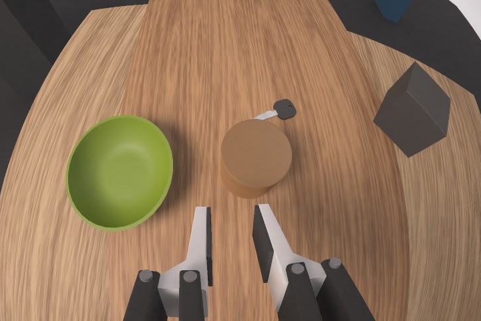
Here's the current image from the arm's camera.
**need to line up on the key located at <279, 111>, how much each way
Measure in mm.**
61 millimeters to the right and 36 millimeters up, then it's aligned.

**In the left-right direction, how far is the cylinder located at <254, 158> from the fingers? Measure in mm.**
20 millimeters to the right.

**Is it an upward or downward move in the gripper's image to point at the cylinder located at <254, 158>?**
In the picture, up.

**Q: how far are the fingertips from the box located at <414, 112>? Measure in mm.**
approx 217 millimeters

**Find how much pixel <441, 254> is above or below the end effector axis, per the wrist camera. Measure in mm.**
99 millimeters down in the tool frame.

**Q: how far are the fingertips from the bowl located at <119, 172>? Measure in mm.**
approx 136 millimeters

